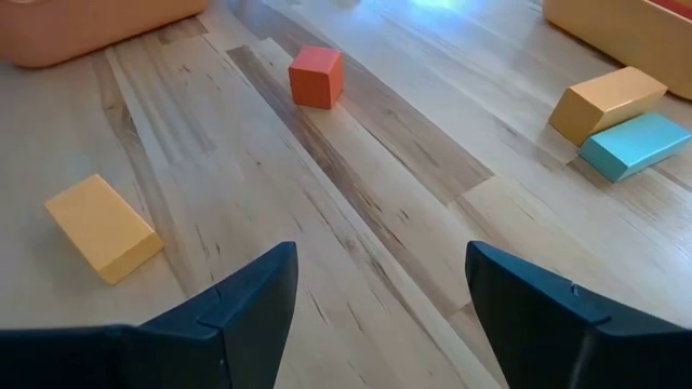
If the gripper drifted off the yellow block located at (116, 241) and ended up over the orange block located at (316, 69), which way did it drift, right or left? -> right
Seen from the reverse side of a transparent slide of this photo, which side of the teal block located at (644, 139) is the yellow block located at (116, 241) on: left or right? -> right
On the horizontal interval spanning the centers of the orange block located at (316, 69) and the teal block located at (644, 139), which end, right or left, is the orange block located at (316, 69) at? -> left
